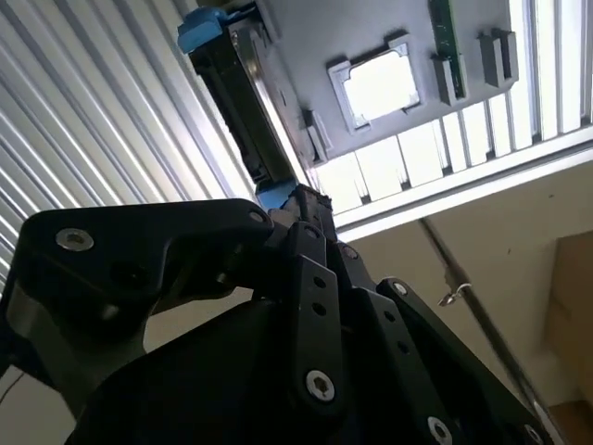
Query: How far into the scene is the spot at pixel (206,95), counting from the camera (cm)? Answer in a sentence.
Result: The spot at pixel (206,95) appears at a camera distance of 29.9 cm.
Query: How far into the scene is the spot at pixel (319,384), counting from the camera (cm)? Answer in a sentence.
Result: The spot at pixel (319,384) appears at a camera distance of 6.3 cm.
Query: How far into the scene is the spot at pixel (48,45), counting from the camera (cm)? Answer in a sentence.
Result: The spot at pixel (48,45) appears at a camera distance of 27.7 cm.
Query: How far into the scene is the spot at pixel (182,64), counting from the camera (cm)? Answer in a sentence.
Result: The spot at pixel (182,64) appears at a camera distance of 28.6 cm.
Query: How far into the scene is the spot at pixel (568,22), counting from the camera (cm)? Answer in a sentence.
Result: The spot at pixel (568,22) appears at a camera distance of 27.4 cm.
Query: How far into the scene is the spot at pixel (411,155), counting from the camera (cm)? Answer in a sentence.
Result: The spot at pixel (411,155) appears at a camera distance of 33.0 cm.
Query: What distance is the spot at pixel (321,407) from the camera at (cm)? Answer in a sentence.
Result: The picture puts the spot at pixel (321,407) at a depth of 5.9 cm.
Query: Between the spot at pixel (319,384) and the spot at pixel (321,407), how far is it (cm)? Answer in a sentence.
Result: The spot at pixel (321,407) and the spot at pixel (319,384) are 0.5 cm apart.
